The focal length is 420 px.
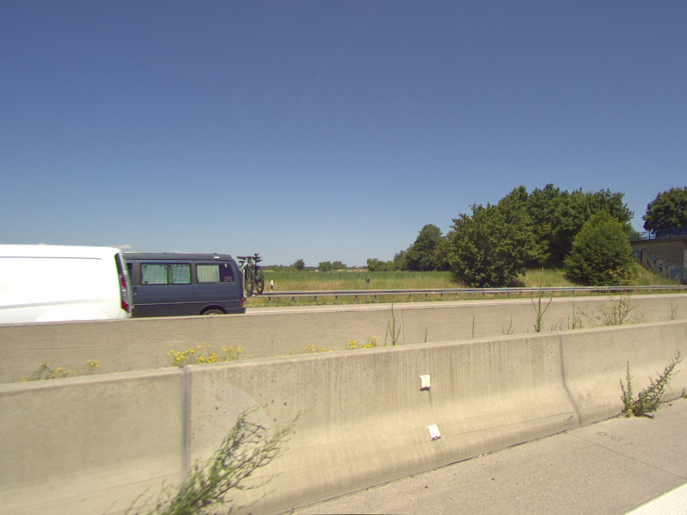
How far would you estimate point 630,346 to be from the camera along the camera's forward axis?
4834mm

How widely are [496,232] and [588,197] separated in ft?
103

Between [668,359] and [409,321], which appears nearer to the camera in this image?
[668,359]

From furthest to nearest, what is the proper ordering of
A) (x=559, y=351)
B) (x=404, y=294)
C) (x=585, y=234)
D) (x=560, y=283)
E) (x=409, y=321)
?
(x=585, y=234)
(x=560, y=283)
(x=404, y=294)
(x=409, y=321)
(x=559, y=351)

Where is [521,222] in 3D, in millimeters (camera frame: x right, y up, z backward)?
(16246, 3071, -38215)

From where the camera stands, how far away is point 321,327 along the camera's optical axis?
5355mm

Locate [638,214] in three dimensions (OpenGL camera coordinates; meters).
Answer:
(46.12, 6.41, -64.73)

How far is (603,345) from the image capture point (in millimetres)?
4562

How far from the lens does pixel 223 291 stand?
715 centimetres

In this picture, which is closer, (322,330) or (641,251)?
(322,330)

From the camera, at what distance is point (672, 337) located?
209 inches

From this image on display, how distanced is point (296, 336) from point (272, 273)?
8.69ft

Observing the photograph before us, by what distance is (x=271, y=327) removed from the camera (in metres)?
5.06

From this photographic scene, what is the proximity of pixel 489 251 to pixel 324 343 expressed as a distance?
34.1 meters

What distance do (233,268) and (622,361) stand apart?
5.75m

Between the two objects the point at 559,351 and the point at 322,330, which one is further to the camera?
the point at 322,330

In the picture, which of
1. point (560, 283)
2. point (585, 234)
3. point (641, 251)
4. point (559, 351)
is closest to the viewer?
point (559, 351)

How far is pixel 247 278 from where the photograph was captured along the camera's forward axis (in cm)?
740

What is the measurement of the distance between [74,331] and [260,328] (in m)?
1.82

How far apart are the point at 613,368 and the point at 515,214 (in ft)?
121

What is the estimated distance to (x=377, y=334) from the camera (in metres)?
5.75

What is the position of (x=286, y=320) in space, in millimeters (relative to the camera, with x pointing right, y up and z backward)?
(-689, -732, -5139)

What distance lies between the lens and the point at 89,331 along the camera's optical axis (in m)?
4.18
